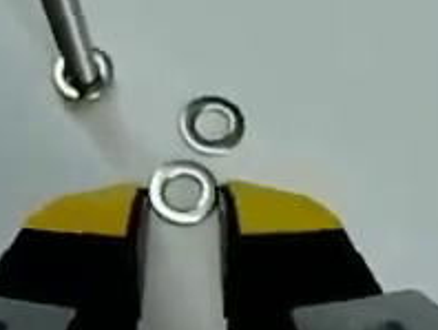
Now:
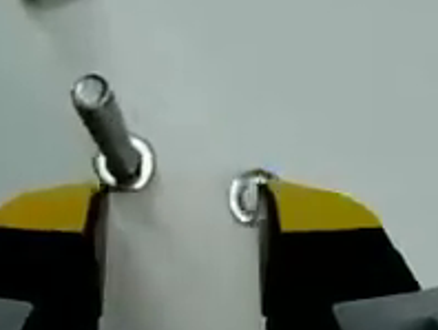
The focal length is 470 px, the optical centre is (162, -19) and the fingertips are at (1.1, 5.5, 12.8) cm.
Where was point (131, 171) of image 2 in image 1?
[91, 79]
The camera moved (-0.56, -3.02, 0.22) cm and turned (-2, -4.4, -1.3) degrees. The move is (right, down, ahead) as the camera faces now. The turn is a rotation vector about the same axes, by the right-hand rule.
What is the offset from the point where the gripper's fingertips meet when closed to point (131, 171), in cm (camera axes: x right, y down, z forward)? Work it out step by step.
Match in image 1: (91, 79)
Lens distortion: too large to triangulate
Estimated depth ≈ 13.6 cm
Right of the camera ≈ -0.9 cm
Down from the camera ≈ 5.8 cm
From the fingertips = (right, down, depth) - fingertips = (-0.9, 5.8, 13.6) - (1.1, 5.5, 12.8) = (-2.0, 0.3, 0.8) cm
Between the fingers? maybe
